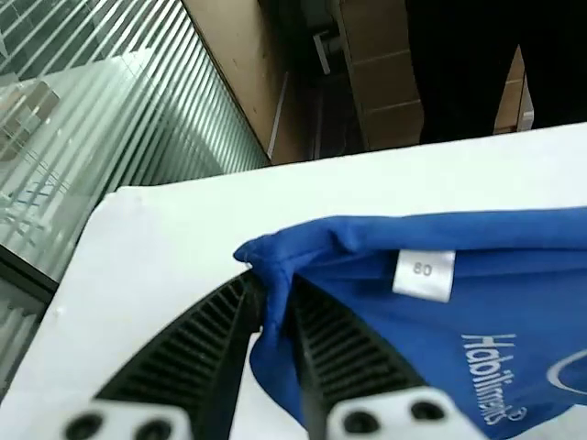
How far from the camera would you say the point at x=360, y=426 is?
approx. 75 mm
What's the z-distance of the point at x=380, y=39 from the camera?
approx. 1237 mm
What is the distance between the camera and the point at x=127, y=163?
approx. 881 mm
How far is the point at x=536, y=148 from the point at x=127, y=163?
approx. 749 mm
